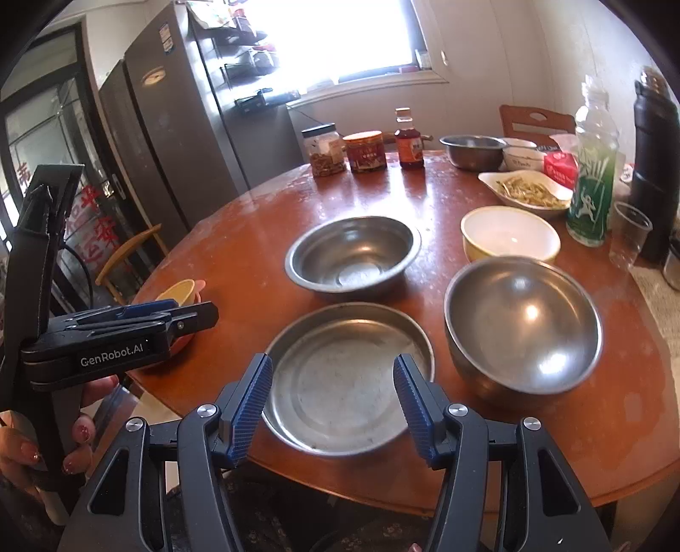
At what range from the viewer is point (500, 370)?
0.16m

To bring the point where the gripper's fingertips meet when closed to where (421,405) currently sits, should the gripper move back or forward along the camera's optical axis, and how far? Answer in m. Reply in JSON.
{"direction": "back", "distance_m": 0.048}

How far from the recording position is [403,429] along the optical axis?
14.1cm

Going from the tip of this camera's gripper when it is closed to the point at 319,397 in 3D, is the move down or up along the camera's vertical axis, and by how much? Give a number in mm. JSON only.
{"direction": "down", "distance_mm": 49}

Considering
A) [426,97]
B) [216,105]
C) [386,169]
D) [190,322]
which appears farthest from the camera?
[426,97]

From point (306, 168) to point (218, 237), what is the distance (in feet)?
1.42

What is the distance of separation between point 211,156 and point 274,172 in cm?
38.2

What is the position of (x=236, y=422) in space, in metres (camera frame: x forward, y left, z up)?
(0.073, 0.032, -0.043)

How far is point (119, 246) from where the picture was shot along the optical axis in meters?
1.31

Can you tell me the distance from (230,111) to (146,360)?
1191 millimetres

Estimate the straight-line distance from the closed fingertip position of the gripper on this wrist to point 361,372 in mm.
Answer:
84

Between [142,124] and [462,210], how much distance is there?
1497 millimetres

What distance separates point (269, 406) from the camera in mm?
190

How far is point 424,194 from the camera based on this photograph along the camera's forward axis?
0.44m

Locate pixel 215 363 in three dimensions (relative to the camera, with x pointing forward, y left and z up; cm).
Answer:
(25.1, 12.8, -7.8)

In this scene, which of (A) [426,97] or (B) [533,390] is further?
(A) [426,97]

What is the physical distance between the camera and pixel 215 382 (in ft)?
0.76

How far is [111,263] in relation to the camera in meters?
0.96

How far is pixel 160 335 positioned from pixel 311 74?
5.361 feet

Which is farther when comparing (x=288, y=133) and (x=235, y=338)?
(x=288, y=133)

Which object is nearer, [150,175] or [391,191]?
[391,191]

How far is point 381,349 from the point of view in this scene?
21.7cm

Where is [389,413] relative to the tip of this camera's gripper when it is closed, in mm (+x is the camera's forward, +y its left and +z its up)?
(41, -38, -52)

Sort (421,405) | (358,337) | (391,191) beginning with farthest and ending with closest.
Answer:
(391,191) > (358,337) > (421,405)

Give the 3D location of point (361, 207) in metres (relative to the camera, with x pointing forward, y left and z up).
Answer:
(0.451, -0.046, 0.149)

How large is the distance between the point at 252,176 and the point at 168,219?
0.67 m

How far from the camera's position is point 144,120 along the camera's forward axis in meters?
0.85
